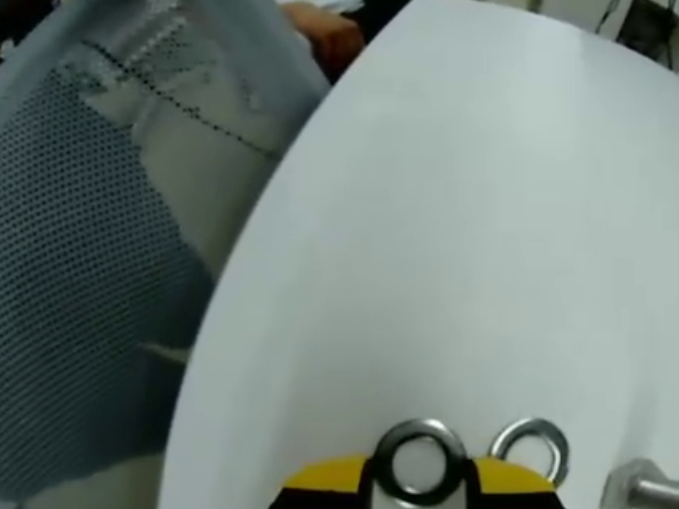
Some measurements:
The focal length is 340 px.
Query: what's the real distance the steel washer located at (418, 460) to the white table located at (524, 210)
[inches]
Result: About 4.9 inches.
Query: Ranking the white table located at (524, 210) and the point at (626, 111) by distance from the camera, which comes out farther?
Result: The point at (626, 111).
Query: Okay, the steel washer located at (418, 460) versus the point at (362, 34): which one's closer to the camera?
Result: The steel washer located at (418, 460).
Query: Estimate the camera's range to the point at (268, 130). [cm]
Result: About 22.3 centimeters.
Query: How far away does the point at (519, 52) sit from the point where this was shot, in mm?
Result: About 215 millimeters.
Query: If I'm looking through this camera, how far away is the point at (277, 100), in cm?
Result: About 21.2 centimeters.
